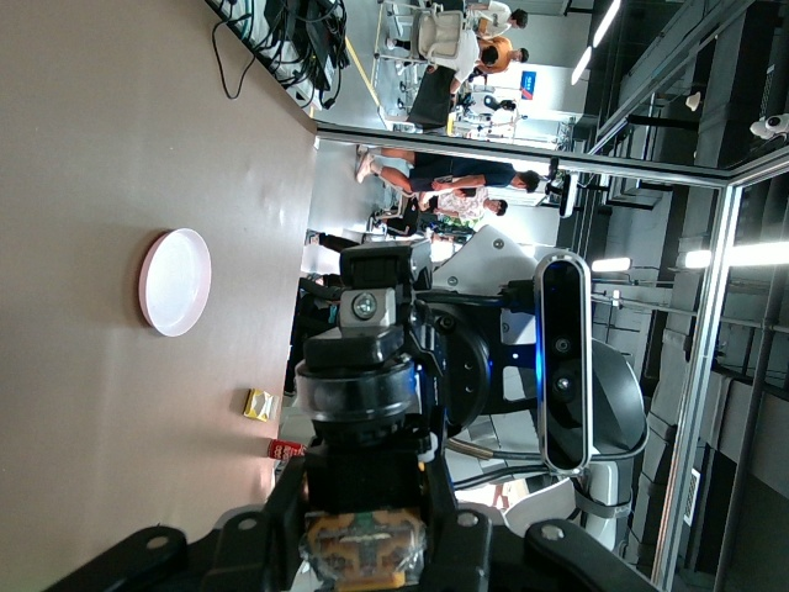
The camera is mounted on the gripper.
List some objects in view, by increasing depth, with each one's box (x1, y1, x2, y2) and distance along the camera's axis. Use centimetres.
- white plate: [139, 228, 211, 337], 80.2 cm
- red can: [266, 439, 306, 461], 149.7 cm

